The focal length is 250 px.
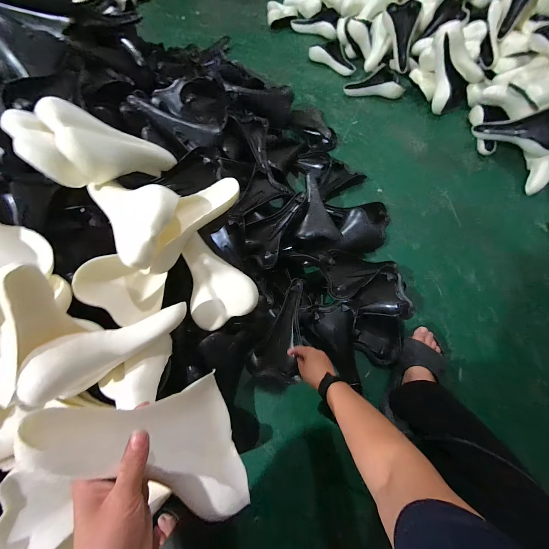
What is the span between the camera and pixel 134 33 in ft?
2.619

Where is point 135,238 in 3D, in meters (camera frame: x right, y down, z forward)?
(-0.265, -0.068, 0.470)

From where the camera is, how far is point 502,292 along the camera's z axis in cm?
74.1

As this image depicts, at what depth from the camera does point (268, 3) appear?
132.9 cm

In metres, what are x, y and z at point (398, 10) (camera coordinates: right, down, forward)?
(0.520, -1.103, 1.034)

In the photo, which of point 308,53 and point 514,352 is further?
point 308,53

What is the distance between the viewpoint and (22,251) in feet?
1.509

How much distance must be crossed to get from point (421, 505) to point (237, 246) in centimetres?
56.5

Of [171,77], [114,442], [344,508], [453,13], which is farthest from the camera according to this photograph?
[453,13]

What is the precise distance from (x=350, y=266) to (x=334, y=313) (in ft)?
0.535

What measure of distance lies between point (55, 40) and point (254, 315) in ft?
2.675

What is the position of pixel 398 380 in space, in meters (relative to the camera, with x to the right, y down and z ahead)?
(0.298, 0.253, 0.593)

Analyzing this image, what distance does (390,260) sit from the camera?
30.73 inches

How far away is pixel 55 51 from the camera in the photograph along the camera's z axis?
1.943 ft

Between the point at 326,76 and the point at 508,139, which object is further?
the point at 326,76

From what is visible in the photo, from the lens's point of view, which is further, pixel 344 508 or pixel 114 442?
pixel 344 508

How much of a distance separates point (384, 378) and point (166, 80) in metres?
1.088

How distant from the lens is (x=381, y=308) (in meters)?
0.675

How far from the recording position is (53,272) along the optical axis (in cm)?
45.0

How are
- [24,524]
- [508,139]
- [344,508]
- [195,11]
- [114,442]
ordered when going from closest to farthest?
[114,442], [24,524], [344,508], [508,139], [195,11]

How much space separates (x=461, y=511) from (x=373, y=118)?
1232 mm

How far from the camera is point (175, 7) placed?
1379 millimetres

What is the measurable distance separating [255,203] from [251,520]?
30.45 inches
